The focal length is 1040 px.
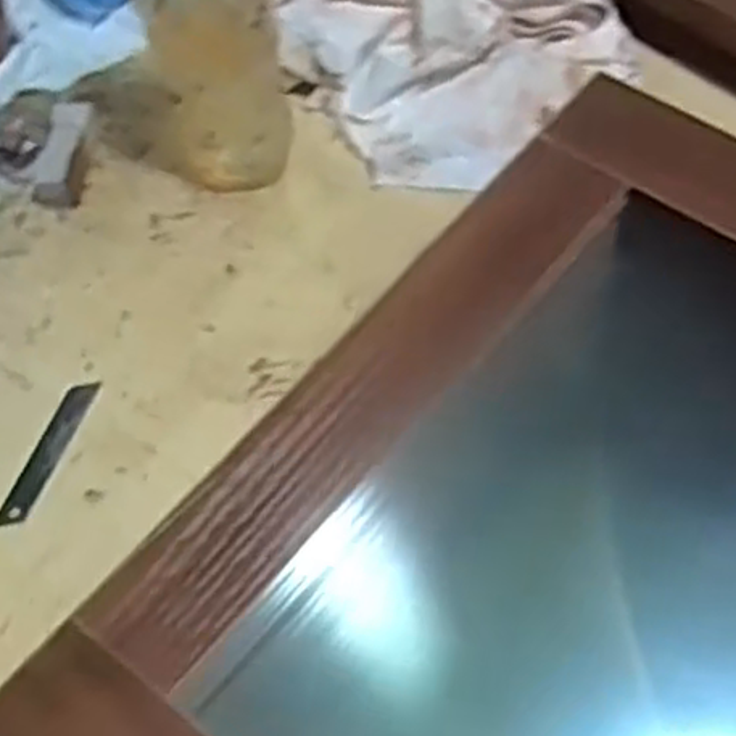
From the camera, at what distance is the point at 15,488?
0.590 m

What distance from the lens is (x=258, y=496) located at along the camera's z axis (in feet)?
1.151

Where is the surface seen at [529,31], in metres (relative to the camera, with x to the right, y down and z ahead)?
(0.107, -0.219, 0.718)

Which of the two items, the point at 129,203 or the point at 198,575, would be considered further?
the point at 129,203

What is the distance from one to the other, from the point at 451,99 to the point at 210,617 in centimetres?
42.9

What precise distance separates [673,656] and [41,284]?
1.466ft

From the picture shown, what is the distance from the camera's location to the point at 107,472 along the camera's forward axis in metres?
0.591

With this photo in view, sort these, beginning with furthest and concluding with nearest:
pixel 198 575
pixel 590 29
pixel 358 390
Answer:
pixel 590 29, pixel 358 390, pixel 198 575

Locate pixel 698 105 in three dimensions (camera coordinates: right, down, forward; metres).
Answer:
(0.216, -0.169, 0.703)

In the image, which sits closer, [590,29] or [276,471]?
[276,471]

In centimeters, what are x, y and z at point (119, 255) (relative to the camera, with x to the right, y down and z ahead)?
(-15.7, -6.9, 67.4)

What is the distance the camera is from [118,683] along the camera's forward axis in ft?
1.015

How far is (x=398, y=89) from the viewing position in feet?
2.348

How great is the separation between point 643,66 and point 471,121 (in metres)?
0.124

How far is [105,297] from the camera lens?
25.94 inches

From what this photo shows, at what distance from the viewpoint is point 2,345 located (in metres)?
0.647

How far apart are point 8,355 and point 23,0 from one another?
325 mm

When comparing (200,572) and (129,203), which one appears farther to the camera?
(129,203)

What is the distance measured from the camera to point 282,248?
0.664 meters

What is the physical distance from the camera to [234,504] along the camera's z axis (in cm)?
34.9

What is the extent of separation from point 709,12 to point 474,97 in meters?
0.171

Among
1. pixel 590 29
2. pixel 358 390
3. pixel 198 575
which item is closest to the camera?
pixel 198 575

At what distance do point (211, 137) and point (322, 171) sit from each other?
0.082 m
